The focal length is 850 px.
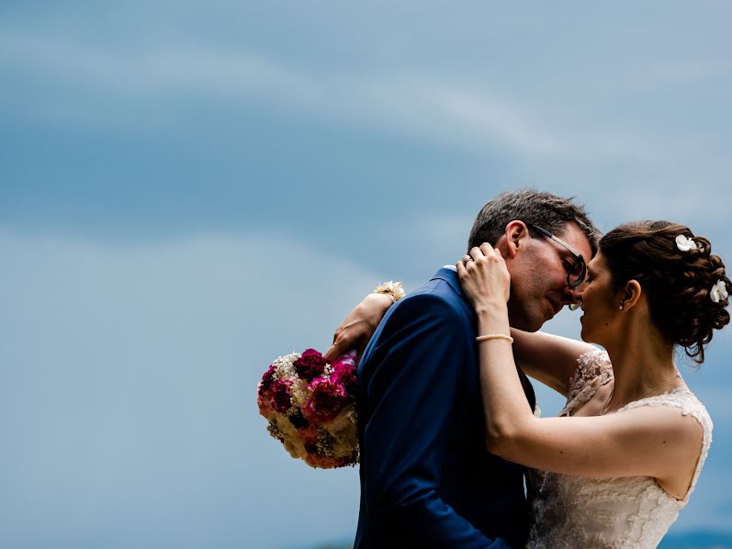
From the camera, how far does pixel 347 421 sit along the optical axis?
4.09m

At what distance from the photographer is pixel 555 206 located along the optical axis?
4188 millimetres

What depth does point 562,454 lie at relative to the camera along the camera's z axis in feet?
12.2

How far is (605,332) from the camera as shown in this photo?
4.25m

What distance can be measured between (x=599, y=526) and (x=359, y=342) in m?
1.49

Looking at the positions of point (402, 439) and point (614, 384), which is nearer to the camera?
point (402, 439)

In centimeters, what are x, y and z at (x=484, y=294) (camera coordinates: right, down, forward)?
(54, 9, 385)

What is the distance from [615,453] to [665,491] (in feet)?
1.66

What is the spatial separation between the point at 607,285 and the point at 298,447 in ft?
5.83

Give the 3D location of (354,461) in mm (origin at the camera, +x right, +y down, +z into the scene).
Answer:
(-61, 955, 4342)

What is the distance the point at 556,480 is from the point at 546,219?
133 centimetres

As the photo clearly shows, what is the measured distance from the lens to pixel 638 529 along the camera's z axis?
13.5 feet

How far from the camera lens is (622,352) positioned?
4294 mm

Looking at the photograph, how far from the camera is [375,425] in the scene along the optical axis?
140 inches

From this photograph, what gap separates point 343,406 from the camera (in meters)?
4.03

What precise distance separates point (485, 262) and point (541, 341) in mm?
1385

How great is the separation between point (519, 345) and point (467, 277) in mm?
1332

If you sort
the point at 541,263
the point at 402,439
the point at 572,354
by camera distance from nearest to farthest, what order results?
the point at 402,439, the point at 541,263, the point at 572,354

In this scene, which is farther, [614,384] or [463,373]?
[614,384]

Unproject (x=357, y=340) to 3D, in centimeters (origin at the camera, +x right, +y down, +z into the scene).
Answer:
(-4, 34, 436)

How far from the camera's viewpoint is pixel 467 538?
347 cm

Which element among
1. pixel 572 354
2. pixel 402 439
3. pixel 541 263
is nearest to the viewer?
pixel 402 439

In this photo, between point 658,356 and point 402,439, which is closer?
point 402,439
